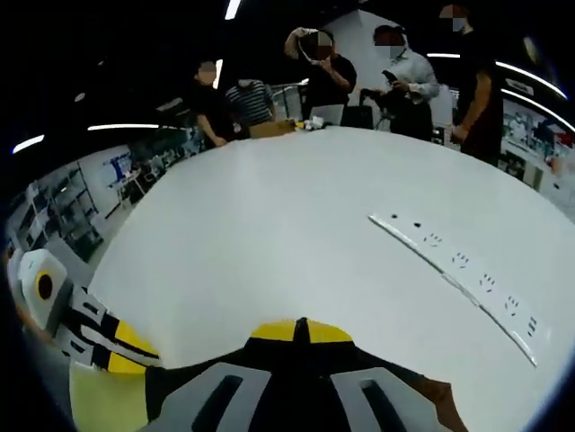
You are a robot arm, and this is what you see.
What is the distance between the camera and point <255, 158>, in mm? 630 mm
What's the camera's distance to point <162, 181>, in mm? 838 mm
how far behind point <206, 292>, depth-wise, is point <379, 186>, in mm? 121 mm
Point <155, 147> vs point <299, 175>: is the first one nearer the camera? no
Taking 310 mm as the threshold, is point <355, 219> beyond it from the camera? no
